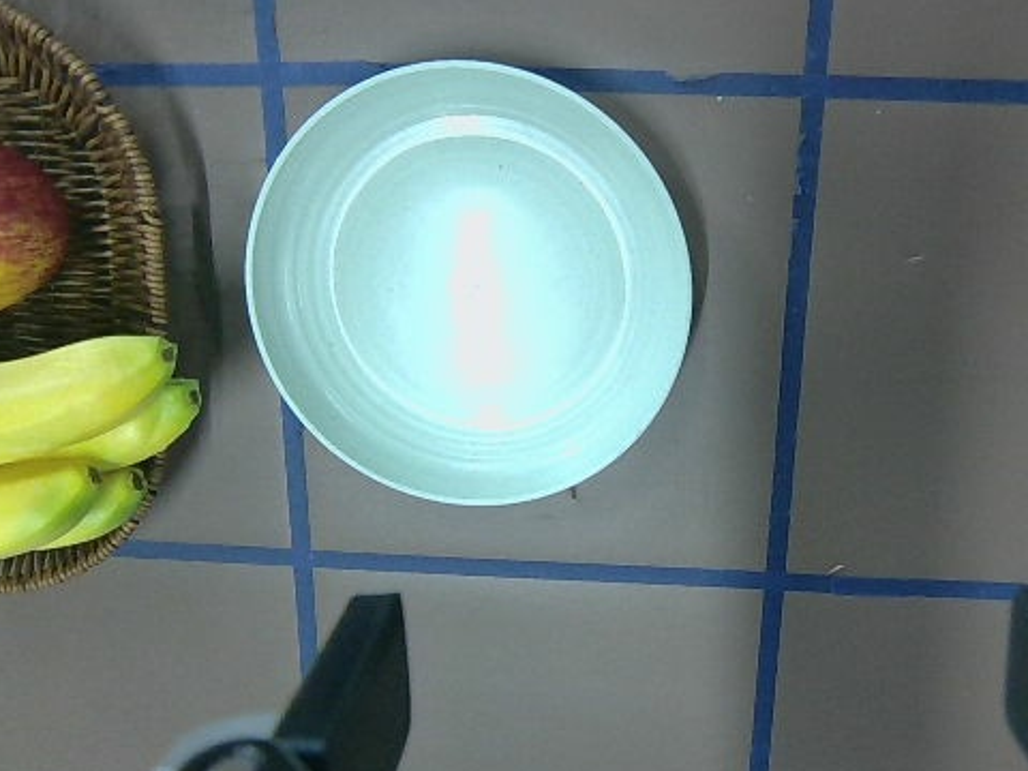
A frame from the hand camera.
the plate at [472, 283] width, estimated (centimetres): 19.5
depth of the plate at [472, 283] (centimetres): 45.7
